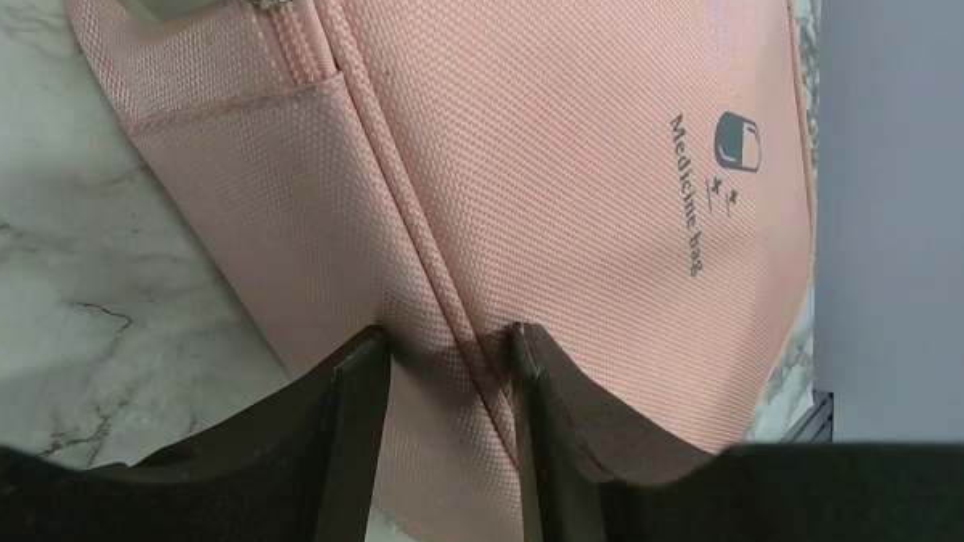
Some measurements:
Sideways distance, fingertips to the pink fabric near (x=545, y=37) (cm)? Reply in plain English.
Best guess: 2.3 cm to the right.
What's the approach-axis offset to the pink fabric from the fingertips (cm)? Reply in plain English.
About 4.7 cm along the axis.
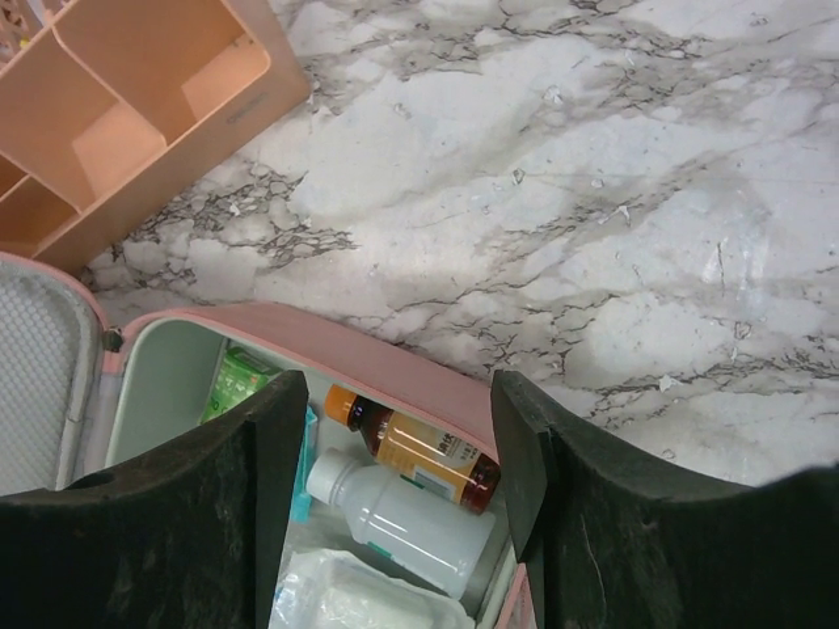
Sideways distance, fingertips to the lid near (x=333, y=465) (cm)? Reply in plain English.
Best guess: 4.2 cm to the left.
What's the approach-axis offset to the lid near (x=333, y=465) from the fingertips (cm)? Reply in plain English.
About 3.8 cm along the axis.
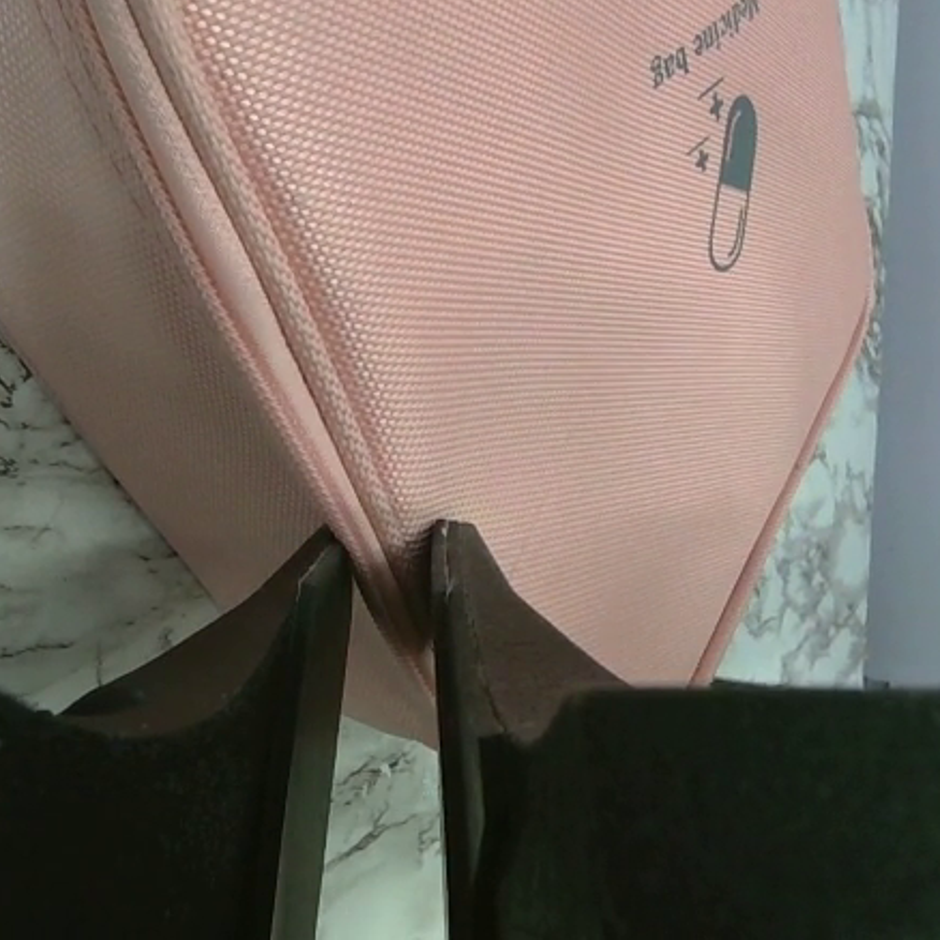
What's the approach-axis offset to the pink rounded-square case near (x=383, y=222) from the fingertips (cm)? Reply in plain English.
About 1.9 cm along the axis.
